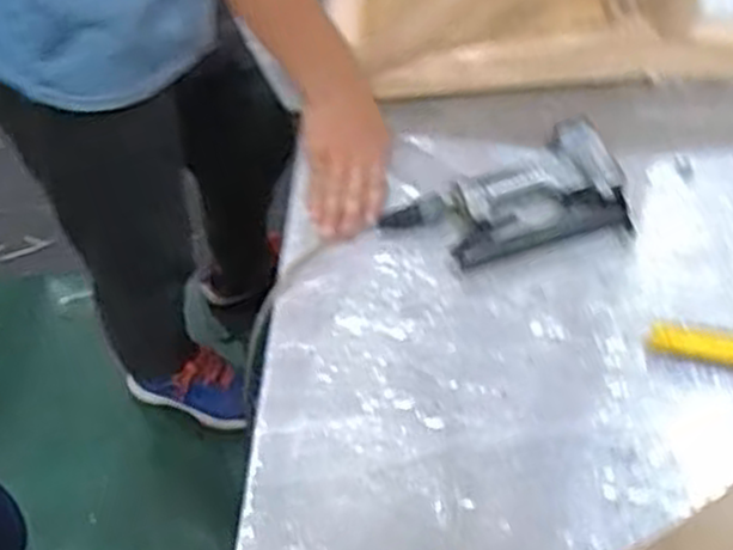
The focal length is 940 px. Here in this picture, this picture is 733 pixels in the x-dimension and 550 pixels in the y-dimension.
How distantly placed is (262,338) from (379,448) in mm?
175

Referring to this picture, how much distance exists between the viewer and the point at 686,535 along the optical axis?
0.460 meters

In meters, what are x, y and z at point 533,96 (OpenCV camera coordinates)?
(0.185, -0.198, 1.049)

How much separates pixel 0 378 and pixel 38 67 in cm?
97.9

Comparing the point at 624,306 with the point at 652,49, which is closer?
the point at 624,306

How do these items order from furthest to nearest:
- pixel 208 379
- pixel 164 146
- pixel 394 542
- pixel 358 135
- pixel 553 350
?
pixel 208 379 → pixel 164 146 → pixel 358 135 → pixel 553 350 → pixel 394 542

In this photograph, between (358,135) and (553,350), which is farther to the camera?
(358,135)

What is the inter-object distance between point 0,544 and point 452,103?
0.791 m

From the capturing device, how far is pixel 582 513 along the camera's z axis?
762 mm

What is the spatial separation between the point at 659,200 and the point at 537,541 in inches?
16.07

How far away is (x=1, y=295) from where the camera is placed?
6.229ft

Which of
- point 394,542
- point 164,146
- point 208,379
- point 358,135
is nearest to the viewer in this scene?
point 394,542

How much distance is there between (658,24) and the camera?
1.060 metres

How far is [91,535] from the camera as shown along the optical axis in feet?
5.221

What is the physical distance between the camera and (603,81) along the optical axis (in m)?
1.042

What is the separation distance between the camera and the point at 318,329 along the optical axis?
0.905 metres

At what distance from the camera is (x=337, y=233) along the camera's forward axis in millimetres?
972

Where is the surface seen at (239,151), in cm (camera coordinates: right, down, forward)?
(-20.1, -19.5, 148.7)

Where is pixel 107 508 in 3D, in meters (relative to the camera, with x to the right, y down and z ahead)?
(-0.448, 0.404, 1.610)

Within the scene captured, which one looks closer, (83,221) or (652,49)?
(652,49)

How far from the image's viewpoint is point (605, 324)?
2.926 feet

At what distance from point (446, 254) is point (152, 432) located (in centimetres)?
93.3

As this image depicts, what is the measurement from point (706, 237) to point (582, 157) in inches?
5.80
